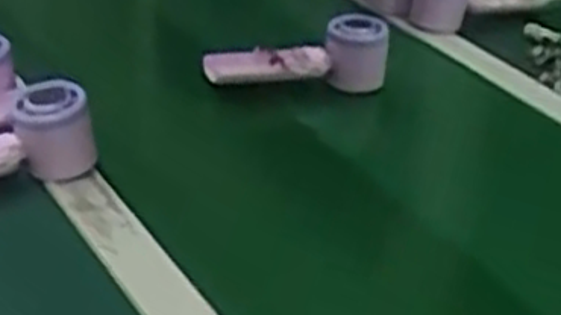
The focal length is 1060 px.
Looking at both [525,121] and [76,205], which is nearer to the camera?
[76,205]

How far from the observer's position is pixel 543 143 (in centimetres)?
103.1

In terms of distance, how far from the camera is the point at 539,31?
46.46 inches

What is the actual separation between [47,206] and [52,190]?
21mm

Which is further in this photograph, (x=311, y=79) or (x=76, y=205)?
(x=311, y=79)

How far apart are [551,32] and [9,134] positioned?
0.635 m

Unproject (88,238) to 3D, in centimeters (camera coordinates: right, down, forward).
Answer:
(-13.4, 5.7, 73.8)

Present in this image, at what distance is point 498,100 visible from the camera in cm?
106.9

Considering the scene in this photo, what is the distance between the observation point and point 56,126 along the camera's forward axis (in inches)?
30.76

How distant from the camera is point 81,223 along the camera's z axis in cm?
75.0

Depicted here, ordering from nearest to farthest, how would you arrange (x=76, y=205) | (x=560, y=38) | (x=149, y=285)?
(x=149, y=285) → (x=76, y=205) → (x=560, y=38)

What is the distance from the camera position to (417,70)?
1158 mm

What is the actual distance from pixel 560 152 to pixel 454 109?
0.169 m

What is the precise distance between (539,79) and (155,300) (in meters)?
0.518

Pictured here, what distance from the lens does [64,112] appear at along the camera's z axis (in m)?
0.785

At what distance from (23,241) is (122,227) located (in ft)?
0.223

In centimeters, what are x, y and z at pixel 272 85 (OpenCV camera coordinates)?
(-0.8, -6.7, 98.8)

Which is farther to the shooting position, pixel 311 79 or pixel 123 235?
pixel 311 79

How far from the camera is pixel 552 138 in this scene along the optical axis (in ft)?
3.311

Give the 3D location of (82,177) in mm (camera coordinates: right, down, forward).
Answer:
(-147, 15, 786)

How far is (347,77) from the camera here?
970 millimetres

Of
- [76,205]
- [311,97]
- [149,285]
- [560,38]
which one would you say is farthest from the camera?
[560,38]

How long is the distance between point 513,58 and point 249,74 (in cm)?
29.5
